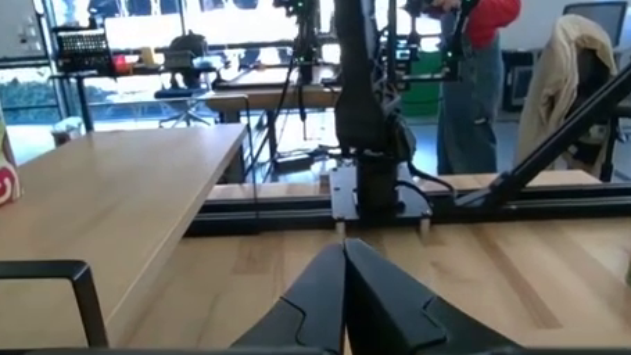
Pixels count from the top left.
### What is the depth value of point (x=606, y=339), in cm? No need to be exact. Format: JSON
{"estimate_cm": 37}

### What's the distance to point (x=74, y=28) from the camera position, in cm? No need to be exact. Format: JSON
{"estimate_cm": 345}

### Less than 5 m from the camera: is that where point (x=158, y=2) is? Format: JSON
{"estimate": true}

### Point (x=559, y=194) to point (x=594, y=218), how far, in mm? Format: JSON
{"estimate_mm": 50}

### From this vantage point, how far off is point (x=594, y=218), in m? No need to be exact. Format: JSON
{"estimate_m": 0.58}

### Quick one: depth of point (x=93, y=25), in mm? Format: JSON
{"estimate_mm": 3467}

